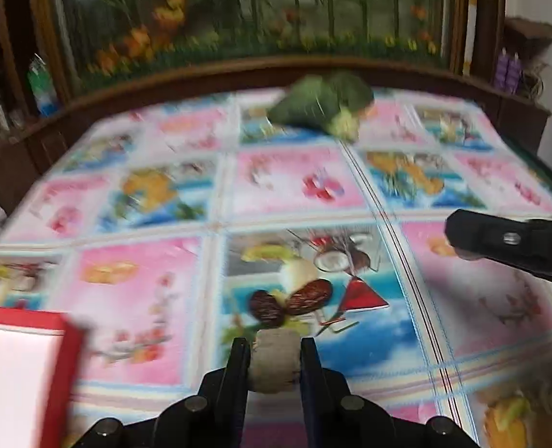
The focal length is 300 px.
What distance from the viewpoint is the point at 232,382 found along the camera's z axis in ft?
0.266

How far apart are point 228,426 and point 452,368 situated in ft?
0.478

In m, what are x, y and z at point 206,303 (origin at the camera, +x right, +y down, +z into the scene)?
(-0.047, 0.052, 0.190)

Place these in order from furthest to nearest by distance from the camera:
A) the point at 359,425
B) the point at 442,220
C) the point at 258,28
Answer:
1. the point at 258,28
2. the point at 442,220
3. the point at 359,425

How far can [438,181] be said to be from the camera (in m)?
0.300

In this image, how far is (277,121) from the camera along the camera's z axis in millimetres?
406

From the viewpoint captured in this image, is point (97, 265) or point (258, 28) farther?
point (258, 28)

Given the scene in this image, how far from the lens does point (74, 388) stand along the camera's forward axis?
138mm

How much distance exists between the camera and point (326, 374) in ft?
0.292

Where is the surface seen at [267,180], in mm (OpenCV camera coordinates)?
(-9, -44, 303)

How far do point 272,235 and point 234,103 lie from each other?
1.088 feet

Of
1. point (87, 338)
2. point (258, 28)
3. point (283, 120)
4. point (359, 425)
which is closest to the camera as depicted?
point (359, 425)

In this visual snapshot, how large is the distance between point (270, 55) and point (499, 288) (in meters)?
1.214

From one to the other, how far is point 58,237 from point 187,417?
29.0 centimetres

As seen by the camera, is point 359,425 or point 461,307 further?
point 461,307

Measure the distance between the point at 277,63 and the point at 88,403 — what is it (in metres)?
1.199

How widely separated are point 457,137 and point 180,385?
1.650 feet

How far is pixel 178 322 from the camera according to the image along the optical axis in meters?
0.179

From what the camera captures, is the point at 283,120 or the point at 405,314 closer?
the point at 405,314

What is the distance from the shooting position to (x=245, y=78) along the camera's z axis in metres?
1.091

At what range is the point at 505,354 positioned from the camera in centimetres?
14.1

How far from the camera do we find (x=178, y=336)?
0.171m

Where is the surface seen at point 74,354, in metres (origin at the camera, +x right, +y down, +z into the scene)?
(-0.132, 0.079, 0.147)
